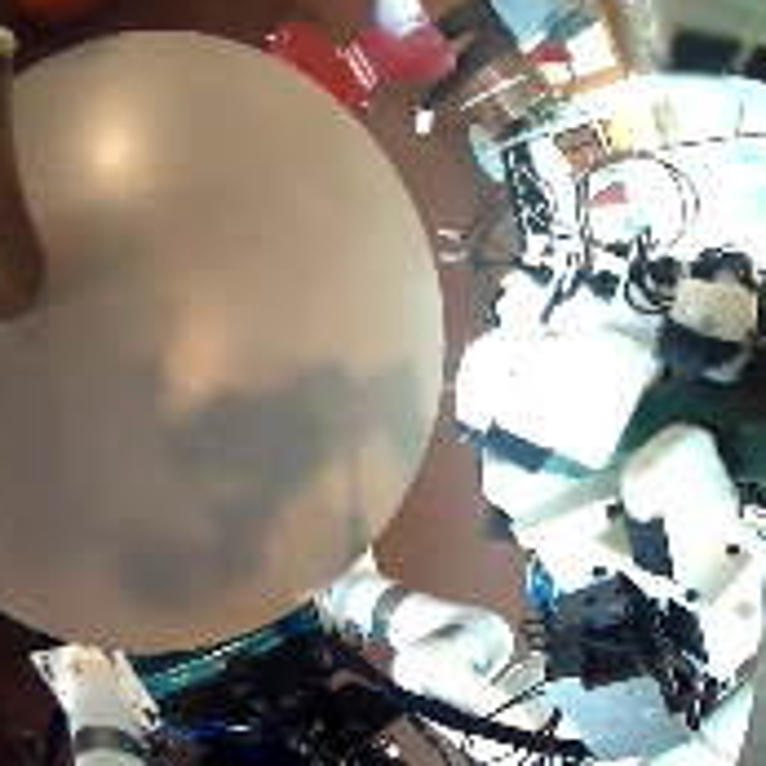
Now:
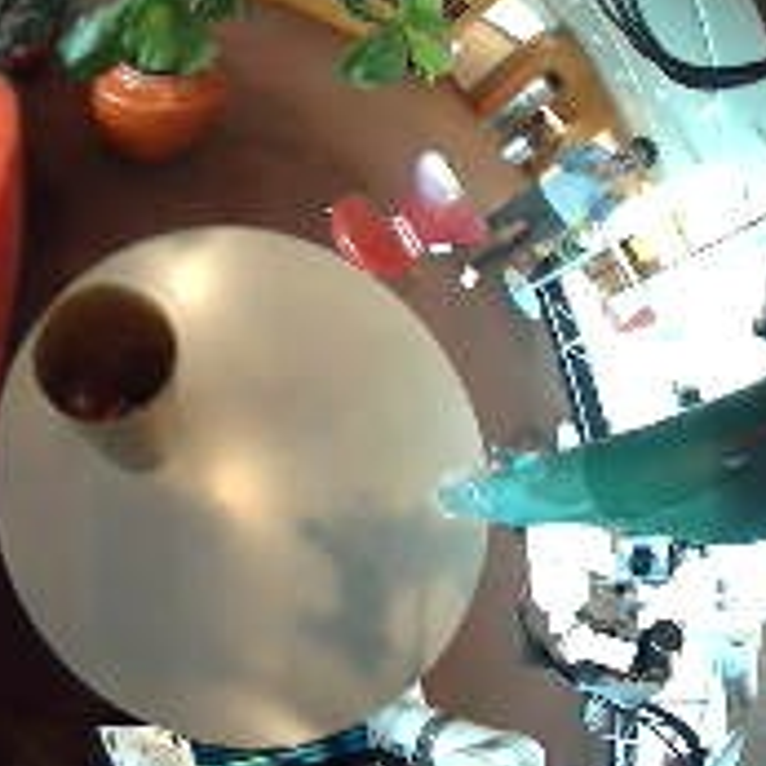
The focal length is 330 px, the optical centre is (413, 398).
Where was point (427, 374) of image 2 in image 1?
[376, 197]
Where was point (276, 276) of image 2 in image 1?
[190, 79]
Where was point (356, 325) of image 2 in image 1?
[288, 132]
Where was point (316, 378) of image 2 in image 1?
[234, 190]
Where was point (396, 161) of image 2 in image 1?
[353, 4]
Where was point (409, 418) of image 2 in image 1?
[353, 245]
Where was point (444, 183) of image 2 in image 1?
[409, 14]
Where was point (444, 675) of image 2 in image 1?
[398, 538]
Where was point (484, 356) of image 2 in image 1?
[441, 213]
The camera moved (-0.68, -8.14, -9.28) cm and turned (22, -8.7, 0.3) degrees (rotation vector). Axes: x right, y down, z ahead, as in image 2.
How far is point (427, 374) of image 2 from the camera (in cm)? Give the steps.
Match in image 1: (376, 197)
Lens distortion: too large to triangulate
Depth ~ 74.8 cm
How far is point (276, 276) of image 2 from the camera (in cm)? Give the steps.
Match in image 1: (190, 79)
Lens distortion: too large to triangulate
Depth ~ 57.5 cm
